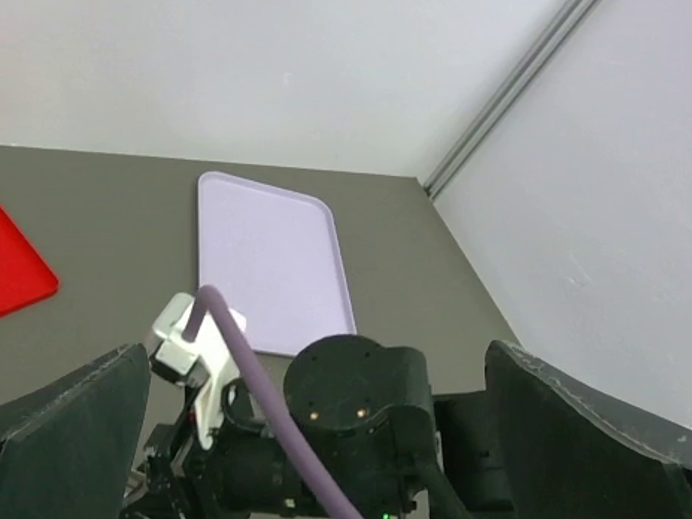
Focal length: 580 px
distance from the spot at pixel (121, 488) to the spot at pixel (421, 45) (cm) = 87.8
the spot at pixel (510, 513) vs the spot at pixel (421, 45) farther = spot at pixel (421, 45)
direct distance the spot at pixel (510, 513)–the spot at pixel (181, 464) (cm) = 17.4
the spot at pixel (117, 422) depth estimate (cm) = 12.3
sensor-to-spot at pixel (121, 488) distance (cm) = 12.6
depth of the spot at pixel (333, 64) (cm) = 86.1
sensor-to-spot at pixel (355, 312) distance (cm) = 84.5
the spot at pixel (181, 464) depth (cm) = 30.8
